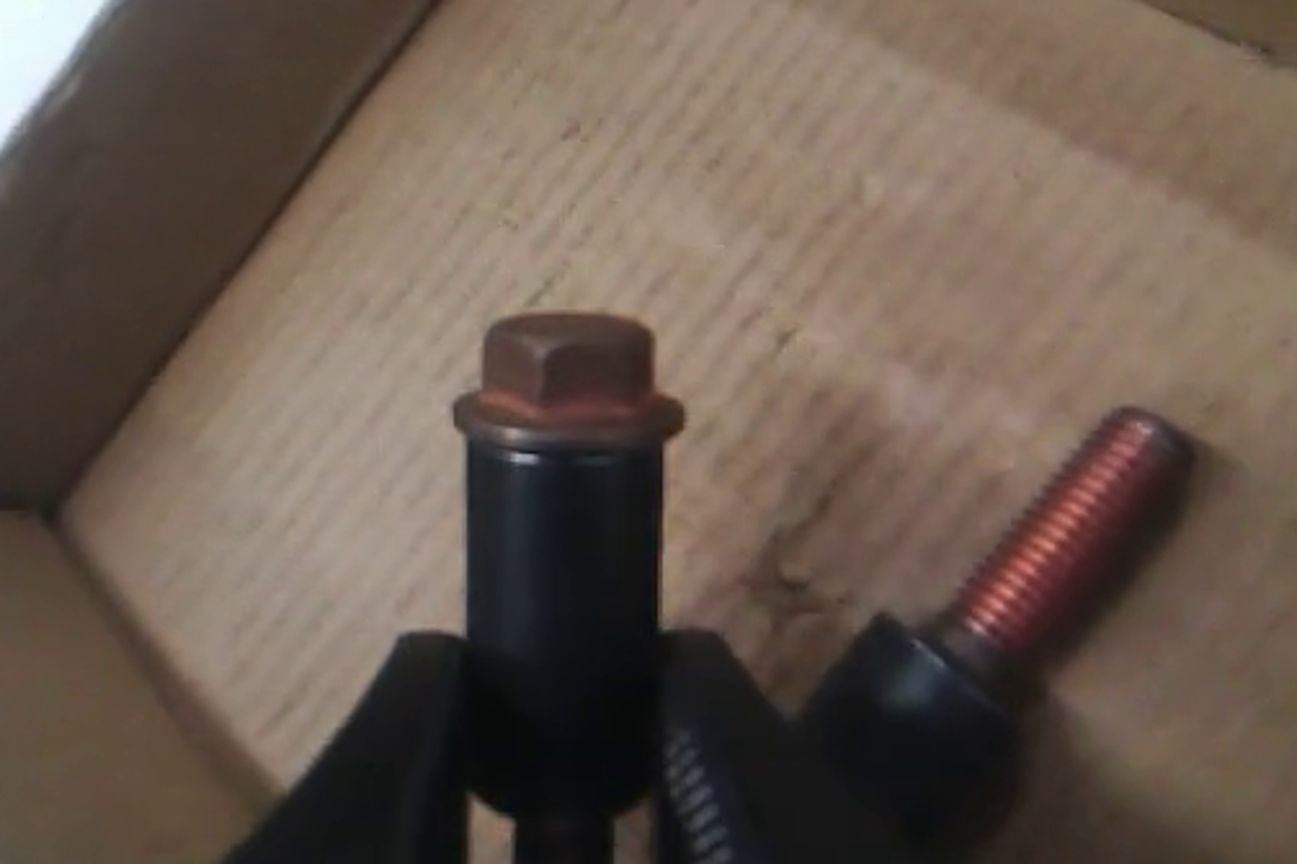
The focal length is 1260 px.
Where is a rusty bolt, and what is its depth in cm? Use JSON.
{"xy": [568, 380], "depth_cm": 10.3}
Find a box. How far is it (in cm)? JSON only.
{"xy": [934, 199], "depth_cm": 14.5}
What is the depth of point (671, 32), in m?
0.163
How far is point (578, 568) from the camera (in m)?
0.105
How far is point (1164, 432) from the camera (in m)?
0.125
